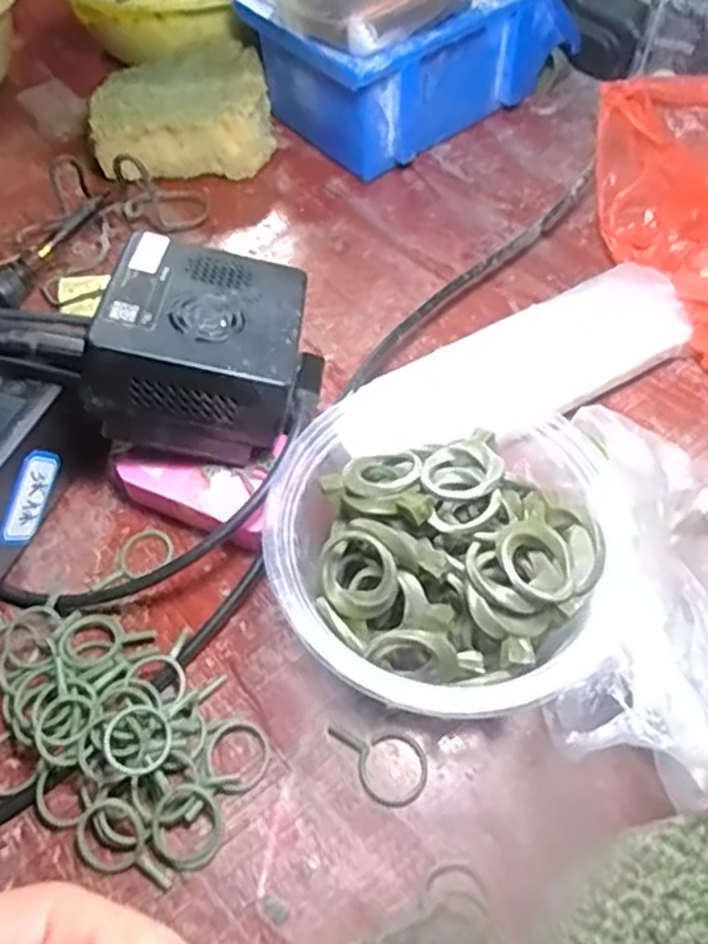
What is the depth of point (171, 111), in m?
0.444
